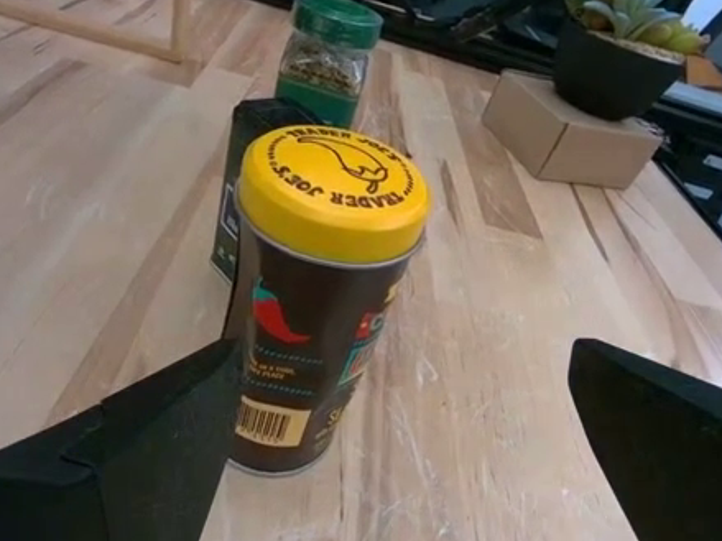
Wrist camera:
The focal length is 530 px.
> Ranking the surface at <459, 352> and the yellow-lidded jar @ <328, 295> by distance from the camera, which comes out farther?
The surface at <459, 352> is further.
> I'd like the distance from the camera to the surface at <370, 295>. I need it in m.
The camera is 0.136 metres from the surface at <370, 295>.
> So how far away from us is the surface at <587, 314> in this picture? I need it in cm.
It's 30.9 centimetres away.
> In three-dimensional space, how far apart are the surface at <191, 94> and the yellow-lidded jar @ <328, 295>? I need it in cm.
It comes to 31.6 centimetres.
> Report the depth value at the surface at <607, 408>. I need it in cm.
It's 9.2 centimetres away.
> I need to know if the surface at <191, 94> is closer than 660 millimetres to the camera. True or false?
True.
